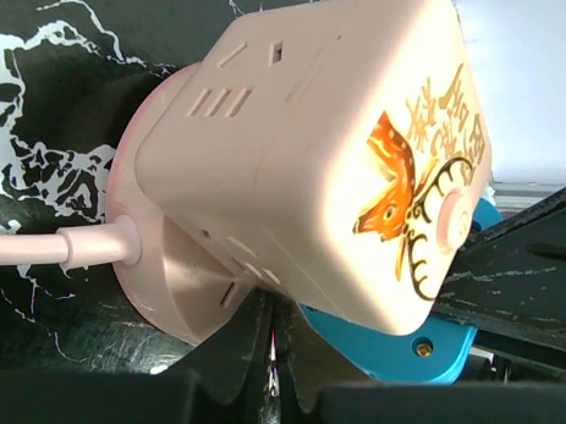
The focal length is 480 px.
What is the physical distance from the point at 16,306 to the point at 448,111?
11.1 cm

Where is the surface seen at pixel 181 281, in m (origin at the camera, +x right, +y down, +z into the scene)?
(-0.027, 0.019, 0.127)

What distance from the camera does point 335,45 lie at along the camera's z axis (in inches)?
3.50

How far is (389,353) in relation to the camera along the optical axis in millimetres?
137

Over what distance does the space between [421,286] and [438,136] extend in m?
0.031

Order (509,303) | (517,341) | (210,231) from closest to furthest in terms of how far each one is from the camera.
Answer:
(210,231)
(509,303)
(517,341)

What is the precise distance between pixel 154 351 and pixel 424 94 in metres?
0.119

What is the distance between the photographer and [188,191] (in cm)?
9.1

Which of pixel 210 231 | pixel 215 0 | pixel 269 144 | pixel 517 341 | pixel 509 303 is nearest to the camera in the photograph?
pixel 269 144

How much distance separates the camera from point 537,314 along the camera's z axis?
0.388ft

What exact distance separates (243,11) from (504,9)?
30.5 centimetres

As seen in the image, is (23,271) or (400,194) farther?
(23,271)

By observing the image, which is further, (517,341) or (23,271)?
(517,341)

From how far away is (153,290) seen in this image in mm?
131

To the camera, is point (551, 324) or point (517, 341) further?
point (517, 341)

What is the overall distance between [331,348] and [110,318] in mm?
80

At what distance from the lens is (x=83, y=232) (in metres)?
0.119

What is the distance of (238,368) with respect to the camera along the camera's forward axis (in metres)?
0.080

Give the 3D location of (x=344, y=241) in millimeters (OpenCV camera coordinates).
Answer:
(10, 5, 78)

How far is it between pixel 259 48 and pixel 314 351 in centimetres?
6.2

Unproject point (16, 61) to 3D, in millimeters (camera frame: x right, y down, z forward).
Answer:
(-65, -36, 115)

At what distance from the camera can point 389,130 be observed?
82 millimetres

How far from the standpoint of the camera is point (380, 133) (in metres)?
0.080
